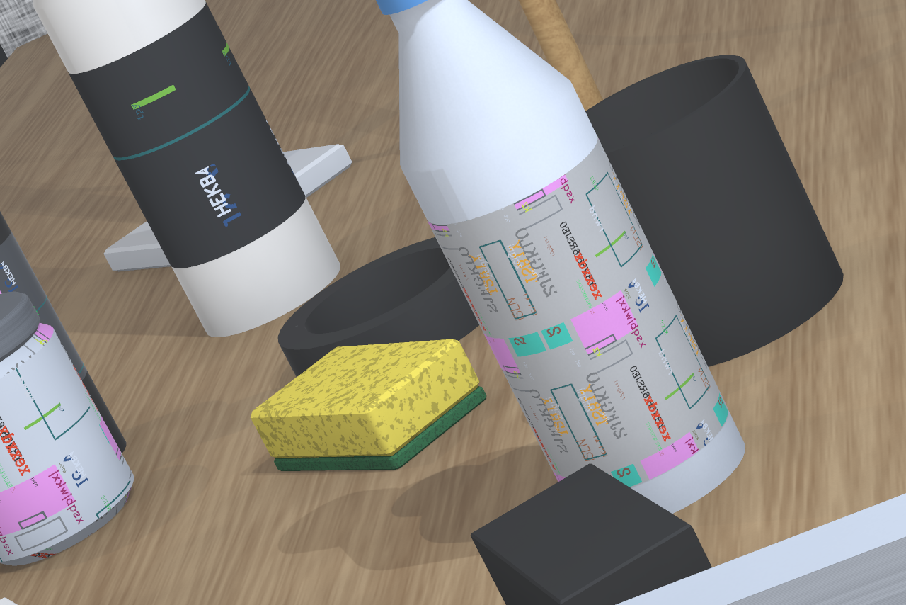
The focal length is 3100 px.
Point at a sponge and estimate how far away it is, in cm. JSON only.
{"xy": [369, 406], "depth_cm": 124.0}
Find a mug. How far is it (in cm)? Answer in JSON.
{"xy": [719, 203], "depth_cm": 116.8}
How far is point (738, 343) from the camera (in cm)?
118.4
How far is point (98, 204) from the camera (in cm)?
195.6
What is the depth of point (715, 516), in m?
1.056
